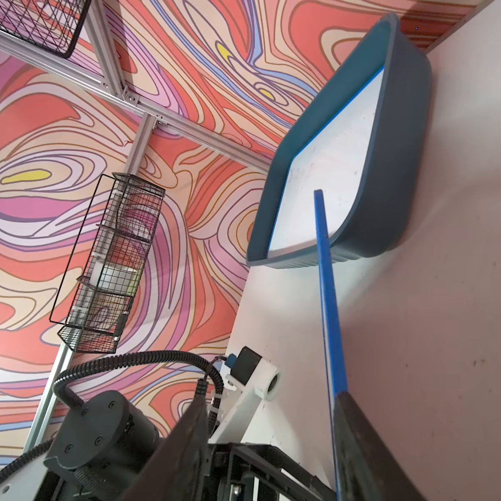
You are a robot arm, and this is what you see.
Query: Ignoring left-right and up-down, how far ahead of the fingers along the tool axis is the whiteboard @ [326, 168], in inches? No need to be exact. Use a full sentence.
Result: Projected onto the approach axis, the distance from the fingertips to the whiteboard @ [326, 168] comes to 15 in.
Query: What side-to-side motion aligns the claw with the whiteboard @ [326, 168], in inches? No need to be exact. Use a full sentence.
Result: Lining my fingers up with the whiteboard @ [326, 168] takes a sideways move of 3 in right.
